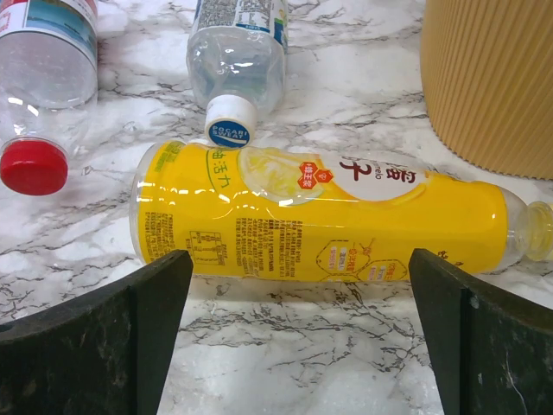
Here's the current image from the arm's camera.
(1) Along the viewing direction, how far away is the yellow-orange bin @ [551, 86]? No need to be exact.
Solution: 17 cm
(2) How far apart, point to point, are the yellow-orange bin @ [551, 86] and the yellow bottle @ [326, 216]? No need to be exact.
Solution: 13 cm
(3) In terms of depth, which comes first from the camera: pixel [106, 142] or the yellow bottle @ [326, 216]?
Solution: the yellow bottle @ [326, 216]
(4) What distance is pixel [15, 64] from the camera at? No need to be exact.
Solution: 26 cm
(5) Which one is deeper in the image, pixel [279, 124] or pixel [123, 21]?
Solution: pixel [123, 21]
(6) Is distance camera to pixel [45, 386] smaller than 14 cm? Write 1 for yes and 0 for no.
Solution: 1
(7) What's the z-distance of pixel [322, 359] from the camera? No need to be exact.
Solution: 19 cm
